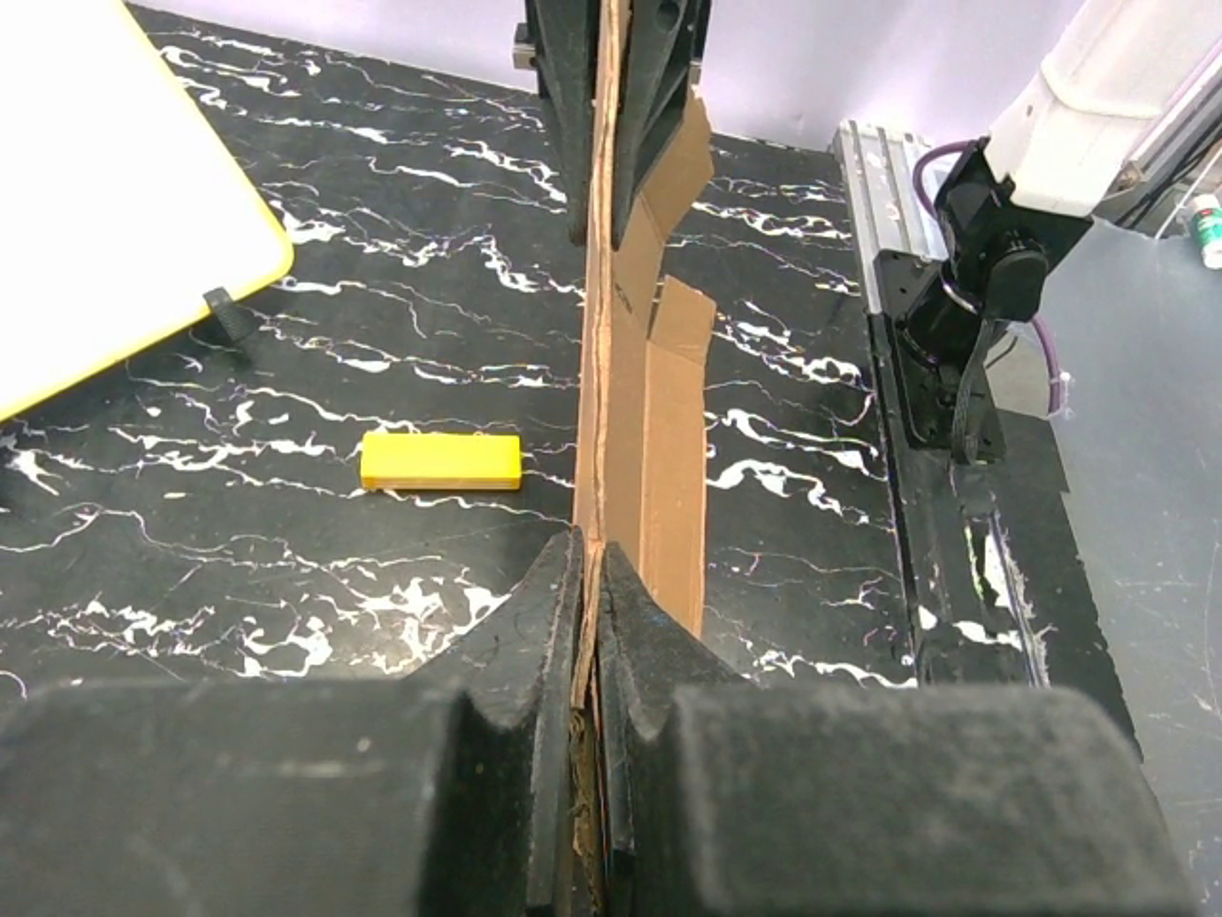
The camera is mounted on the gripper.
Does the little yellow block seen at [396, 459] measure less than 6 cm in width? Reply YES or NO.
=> YES
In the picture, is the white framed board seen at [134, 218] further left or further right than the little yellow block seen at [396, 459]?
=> Left
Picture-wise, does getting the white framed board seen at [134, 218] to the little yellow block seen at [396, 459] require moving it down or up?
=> Down
